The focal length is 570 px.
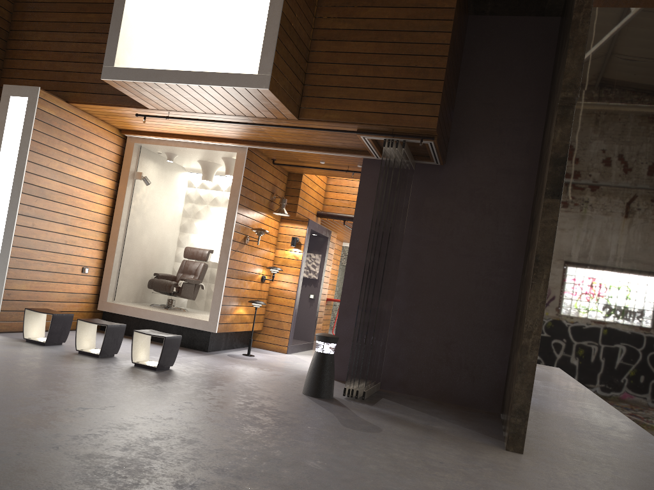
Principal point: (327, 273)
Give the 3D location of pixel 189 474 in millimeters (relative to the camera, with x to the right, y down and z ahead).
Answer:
(-792, 1159, 3255)

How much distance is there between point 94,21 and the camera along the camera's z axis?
7424mm

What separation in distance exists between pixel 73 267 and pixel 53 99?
227 cm

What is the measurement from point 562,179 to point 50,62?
6624 mm

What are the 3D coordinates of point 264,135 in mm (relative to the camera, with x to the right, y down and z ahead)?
(-825, -1825, 7491)

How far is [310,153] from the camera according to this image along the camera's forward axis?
8.07 m

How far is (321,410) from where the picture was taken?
18.2 feet

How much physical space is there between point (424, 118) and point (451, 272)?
2.12 meters

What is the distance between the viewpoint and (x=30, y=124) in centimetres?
697

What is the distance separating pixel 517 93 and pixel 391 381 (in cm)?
407

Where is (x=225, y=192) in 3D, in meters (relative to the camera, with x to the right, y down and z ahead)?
(-1.80, -1.43, 10.00)

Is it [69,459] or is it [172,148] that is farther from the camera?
[172,148]

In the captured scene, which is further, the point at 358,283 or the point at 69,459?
the point at 358,283

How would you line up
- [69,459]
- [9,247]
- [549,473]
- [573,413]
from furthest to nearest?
[573,413]
[9,247]
[549,473]
[69,459]

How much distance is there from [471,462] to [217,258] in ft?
21.2

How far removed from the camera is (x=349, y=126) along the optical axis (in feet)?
21.2

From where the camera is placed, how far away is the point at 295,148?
7.71 m

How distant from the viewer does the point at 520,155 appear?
7191 mm

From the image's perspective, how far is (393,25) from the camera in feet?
20.7

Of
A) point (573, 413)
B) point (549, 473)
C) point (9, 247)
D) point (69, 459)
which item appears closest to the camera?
point (69, 459)

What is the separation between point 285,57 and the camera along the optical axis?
19.5 feet

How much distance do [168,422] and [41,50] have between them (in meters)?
5.97

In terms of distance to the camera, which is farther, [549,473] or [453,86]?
[453,86]
